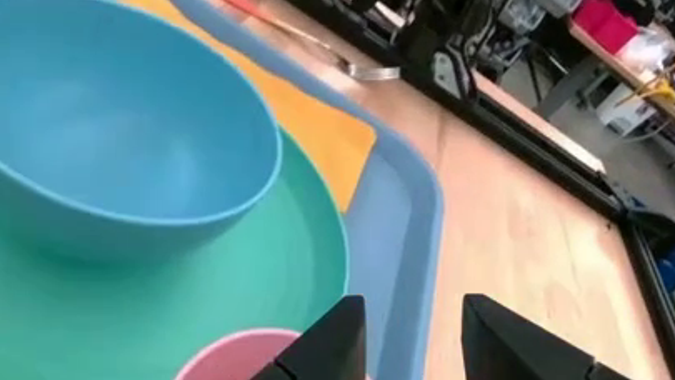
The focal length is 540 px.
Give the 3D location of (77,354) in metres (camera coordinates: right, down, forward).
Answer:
(-0.113, 0.072, 0.234)

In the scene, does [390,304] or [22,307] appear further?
[390,304]

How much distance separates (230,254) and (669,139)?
4.45m

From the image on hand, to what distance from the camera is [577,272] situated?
22.02 inches

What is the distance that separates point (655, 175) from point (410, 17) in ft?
12.58

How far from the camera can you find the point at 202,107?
0.31 metres

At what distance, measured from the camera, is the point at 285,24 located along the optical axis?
58.5cm

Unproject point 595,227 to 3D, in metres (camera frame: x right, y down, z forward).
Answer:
(0.326, 0.047, 0.663)

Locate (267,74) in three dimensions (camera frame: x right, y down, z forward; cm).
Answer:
(-5.9, -9.8, 46.9)

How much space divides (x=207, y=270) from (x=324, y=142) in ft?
0.58

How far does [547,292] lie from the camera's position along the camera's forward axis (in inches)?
19.71

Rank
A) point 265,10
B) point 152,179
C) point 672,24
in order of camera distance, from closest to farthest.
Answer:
point 152,179 < point 265,10 < point 672,24

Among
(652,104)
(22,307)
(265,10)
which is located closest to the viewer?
(22,307)

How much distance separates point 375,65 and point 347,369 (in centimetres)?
58.8

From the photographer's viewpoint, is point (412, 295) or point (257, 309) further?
point (412, 295)

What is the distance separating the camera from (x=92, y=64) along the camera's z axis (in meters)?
0.29

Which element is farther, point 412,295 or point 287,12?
point 287,12

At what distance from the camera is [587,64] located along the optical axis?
238.1cm

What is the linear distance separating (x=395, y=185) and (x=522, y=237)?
0.530 feet

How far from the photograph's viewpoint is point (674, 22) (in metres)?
3.67

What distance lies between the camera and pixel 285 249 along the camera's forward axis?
333mm

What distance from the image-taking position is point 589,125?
373.0 cm

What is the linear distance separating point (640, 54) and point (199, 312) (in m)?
2.27
